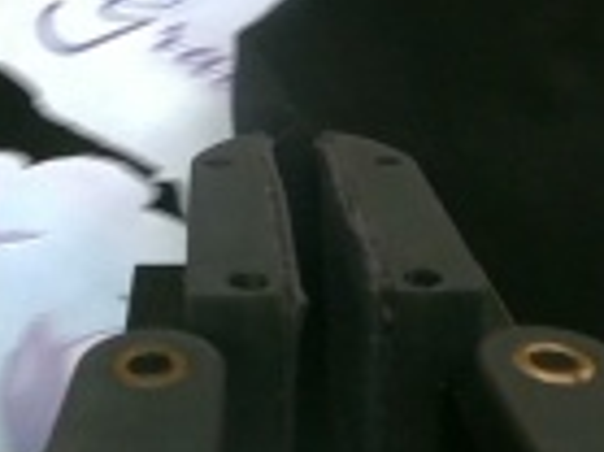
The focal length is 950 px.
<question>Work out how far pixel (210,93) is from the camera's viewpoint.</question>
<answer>about 19.7 cm</answer>
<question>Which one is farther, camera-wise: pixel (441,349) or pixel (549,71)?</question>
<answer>pixel (549,71)</answer>
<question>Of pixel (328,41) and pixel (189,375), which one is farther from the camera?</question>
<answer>pixel (328,41)</answer>
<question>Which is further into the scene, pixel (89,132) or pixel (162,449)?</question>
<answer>pixel (89,132)</answer>
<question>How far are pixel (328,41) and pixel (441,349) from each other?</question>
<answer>about 11.6 cm</answer>
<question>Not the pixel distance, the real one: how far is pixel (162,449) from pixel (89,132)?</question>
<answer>about 13.6 cm</answer>
